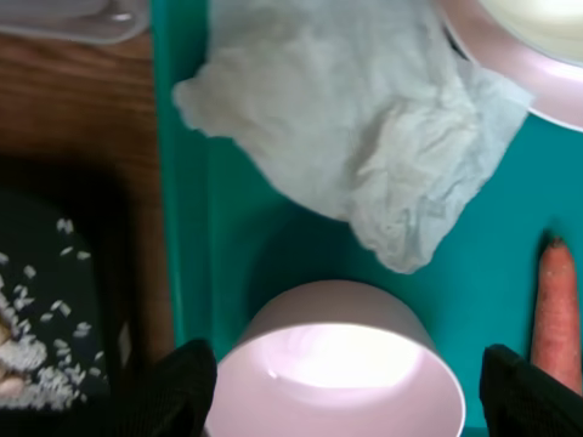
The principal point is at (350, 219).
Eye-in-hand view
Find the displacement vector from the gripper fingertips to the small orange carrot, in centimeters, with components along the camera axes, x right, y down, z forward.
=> (10.2, 1.4, 9.6)
